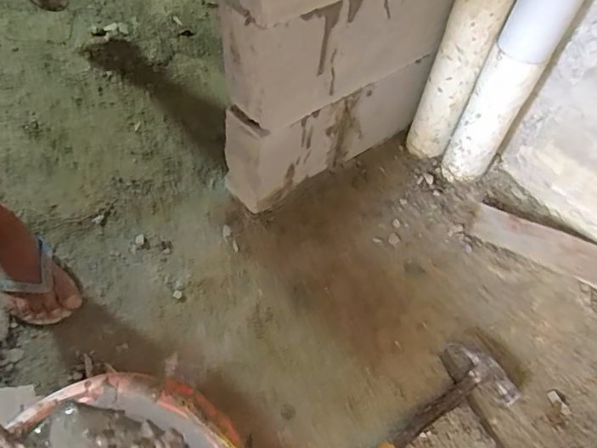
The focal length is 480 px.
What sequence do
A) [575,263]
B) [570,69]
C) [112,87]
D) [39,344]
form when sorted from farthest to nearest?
[112,87] → [575,263] → [570,69] → [39,344]

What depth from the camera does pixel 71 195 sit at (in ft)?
2.968

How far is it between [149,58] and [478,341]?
989mm

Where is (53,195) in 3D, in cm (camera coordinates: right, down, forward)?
(-47.1, -5.6, 89.8)

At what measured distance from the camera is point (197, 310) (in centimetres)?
80.2

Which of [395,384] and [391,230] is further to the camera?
[391,230]

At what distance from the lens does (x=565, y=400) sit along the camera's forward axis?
77.7 cm

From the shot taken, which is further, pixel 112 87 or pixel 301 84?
pixel 112 87

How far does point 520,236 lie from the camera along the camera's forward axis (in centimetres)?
93.2

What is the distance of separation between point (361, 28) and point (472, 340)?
537mm

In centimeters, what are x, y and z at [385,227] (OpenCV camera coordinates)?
(16.9, 0.5, 94.5)

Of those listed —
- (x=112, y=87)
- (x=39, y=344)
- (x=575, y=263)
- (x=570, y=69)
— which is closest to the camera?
(x=39, y=344)

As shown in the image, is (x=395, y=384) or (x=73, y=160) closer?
(x=395, y=384)

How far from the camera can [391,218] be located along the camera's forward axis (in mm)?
959

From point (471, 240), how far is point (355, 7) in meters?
0.490

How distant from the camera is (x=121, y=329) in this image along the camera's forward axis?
765 millimetres

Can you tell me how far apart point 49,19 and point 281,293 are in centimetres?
100.4

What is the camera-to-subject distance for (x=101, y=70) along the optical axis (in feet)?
3.706

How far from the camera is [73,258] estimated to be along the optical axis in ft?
2.716

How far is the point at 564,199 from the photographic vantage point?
0.967 m

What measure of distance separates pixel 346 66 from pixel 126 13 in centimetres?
81.8

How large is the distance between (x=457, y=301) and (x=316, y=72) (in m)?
0.463

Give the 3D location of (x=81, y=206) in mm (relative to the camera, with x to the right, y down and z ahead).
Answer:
(-412, -34, 892)
